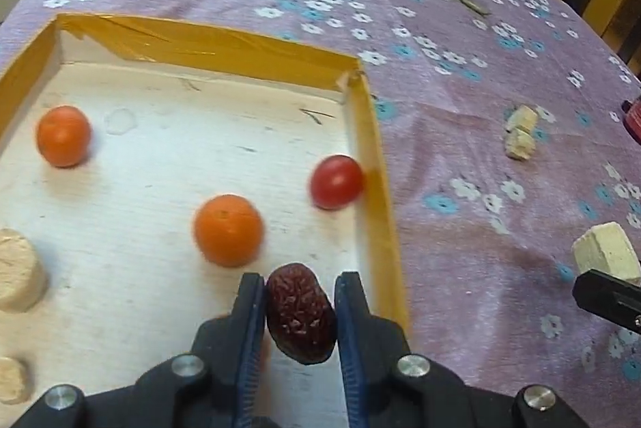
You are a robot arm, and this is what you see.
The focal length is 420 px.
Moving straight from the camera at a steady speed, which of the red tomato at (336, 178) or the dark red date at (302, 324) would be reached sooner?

the dark red date

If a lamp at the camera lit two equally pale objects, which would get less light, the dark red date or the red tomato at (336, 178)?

the red tomato

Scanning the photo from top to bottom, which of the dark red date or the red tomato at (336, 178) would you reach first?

the red tomato

